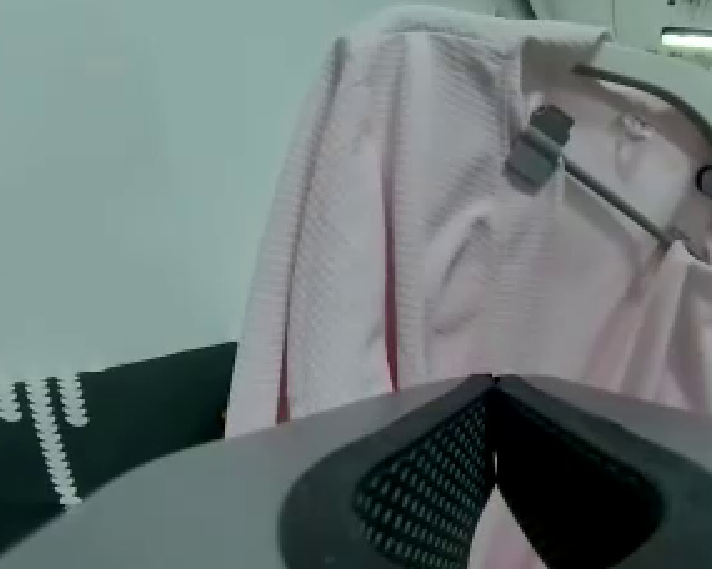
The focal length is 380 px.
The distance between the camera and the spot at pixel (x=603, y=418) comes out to 76mm.
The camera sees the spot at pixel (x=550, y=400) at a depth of 89mm.
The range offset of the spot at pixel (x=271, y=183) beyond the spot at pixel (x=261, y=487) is 1147mm.
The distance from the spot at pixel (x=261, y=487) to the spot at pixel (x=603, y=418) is 74mm.
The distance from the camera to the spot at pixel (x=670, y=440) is 61mm.
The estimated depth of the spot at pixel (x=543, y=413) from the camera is 85mm.
